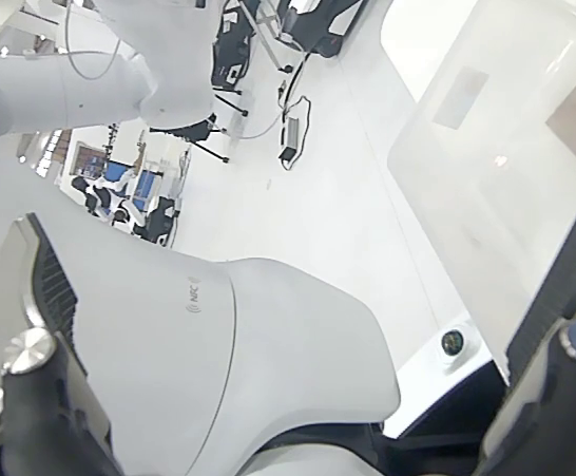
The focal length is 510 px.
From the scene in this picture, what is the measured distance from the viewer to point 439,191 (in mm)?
489

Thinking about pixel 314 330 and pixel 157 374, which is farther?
pixel 314 330

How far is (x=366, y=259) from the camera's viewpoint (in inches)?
87.21

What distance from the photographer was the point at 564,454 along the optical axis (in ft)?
0.213

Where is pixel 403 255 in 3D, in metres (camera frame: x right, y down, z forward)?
(0.474, 0.068, 2.003)

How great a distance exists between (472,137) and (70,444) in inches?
19.29

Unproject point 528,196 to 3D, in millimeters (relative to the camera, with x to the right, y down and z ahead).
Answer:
(213, -36, 439)

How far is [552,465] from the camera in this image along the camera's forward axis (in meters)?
0.064

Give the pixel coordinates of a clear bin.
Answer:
(523,54)

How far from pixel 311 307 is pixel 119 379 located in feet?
0.641

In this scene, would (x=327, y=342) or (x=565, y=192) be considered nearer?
(x=565, y=192)

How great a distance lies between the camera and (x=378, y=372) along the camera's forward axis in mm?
519

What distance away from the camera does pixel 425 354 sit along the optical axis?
1.079m

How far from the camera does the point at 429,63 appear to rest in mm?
615

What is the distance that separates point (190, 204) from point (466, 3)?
3.999 metres

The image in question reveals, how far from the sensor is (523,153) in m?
0.453

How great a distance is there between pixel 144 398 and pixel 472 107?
1.269 ft
